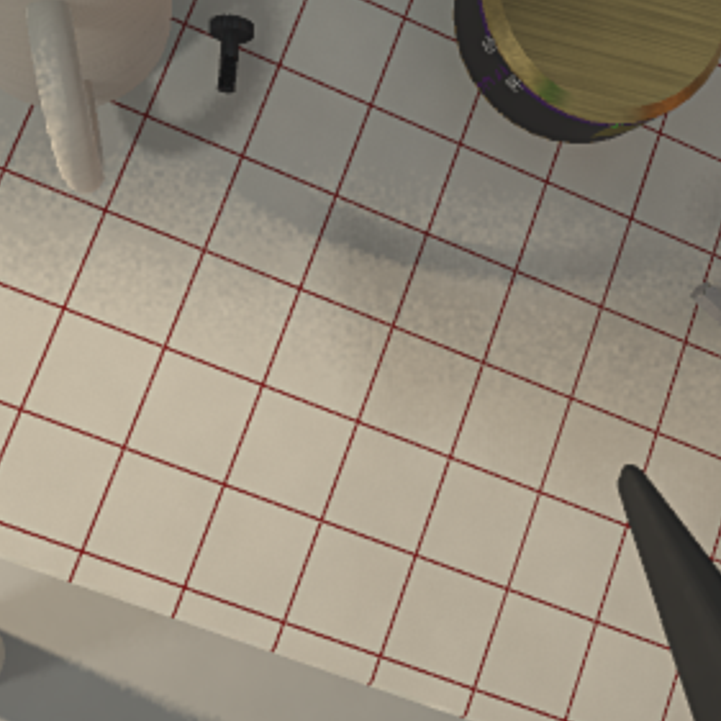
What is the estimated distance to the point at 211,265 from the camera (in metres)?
0.275

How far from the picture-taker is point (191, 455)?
0.274 metres

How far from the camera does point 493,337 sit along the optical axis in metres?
0.296

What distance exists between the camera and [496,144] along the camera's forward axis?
0.296 m

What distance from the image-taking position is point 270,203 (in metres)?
0.279

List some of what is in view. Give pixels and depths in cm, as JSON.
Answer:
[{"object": "can", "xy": [591, 3], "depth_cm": 26.6}, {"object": "bolt", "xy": [229, 47], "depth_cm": 26.6}]

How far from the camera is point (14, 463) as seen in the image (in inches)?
10.34

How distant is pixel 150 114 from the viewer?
27.0cm
